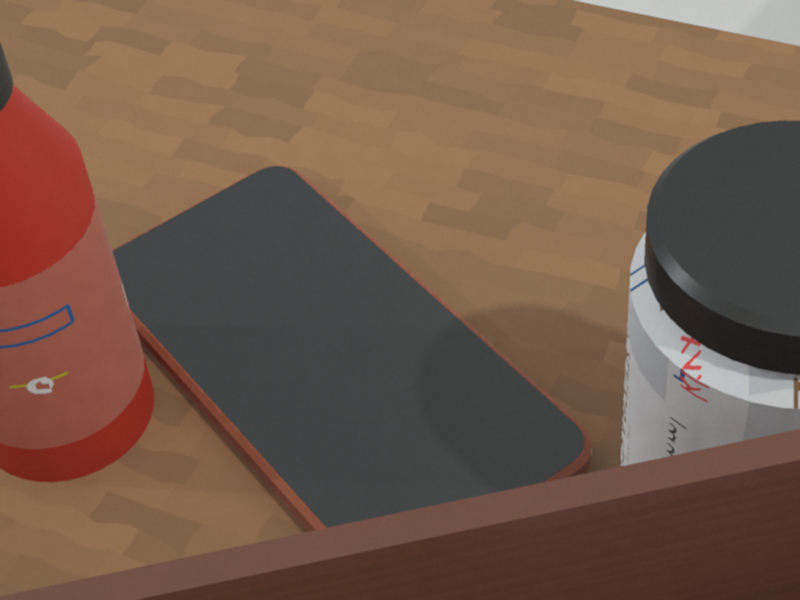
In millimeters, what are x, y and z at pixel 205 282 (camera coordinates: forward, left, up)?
(443, 57, 5)

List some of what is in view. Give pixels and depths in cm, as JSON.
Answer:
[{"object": "phone", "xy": [335, 359], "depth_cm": 41.9}]

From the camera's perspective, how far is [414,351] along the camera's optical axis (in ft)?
1.374

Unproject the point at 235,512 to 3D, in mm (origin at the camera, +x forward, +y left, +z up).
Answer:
(397, 43, -56)

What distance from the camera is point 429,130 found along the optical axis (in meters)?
0.493

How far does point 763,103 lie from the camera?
19.29 inches

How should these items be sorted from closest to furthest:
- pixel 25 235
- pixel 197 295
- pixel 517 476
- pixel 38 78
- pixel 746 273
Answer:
pixel 746 273 → pixel 25 235 → pixel 517 476 → pixel 197 295 → pixel 38 78

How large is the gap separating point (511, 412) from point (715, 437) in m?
0.101

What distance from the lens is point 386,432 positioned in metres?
0.400

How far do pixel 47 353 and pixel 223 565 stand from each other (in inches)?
5.69

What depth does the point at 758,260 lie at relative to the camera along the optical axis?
0.291m

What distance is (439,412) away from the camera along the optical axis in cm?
40.4

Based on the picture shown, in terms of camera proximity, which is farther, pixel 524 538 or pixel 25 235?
pixel 25 235

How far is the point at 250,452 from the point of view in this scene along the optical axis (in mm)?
401

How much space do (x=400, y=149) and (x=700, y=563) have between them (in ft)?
0.810

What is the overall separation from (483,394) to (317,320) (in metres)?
0.055

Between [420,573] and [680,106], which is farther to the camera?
[680,106]

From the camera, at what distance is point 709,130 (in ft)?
1.585
